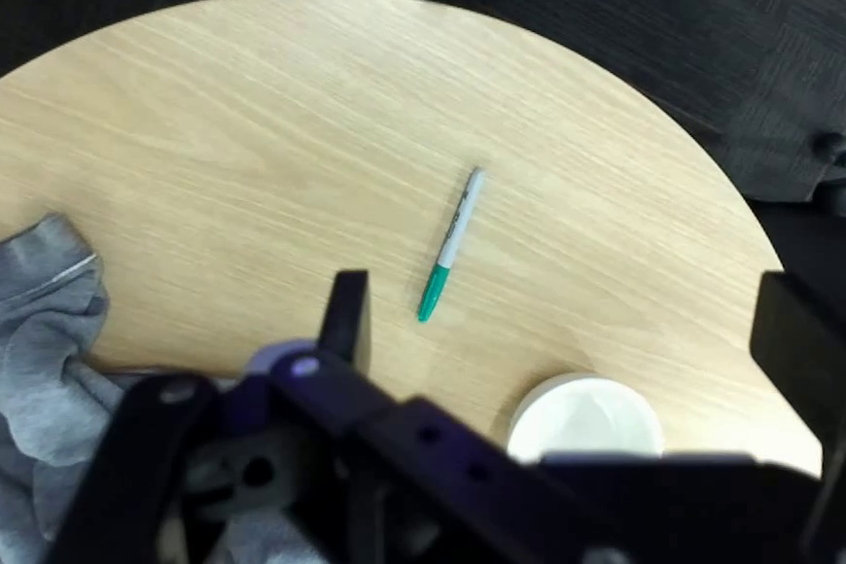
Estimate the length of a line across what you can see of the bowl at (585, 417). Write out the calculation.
Physical size ~ 12.1 cm
Opposite edges: (510, 420), (654, 411)
Size in the image = sqrt((654 - 510)**2 + (420 - 411)**2) = 144 px
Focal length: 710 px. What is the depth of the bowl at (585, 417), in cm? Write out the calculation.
Distance from the camera = focal length * physical size / size in the image = 710 * 12.1 / 144 = 59.7 cm
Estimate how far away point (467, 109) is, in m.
0.573
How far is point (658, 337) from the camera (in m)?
0.649
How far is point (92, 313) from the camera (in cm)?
54.0
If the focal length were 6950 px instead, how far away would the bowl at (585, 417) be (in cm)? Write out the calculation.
Distance from the camera = focal length * physical size / size in the image = 6950 * 12.1 / 144 = 584.0 cm
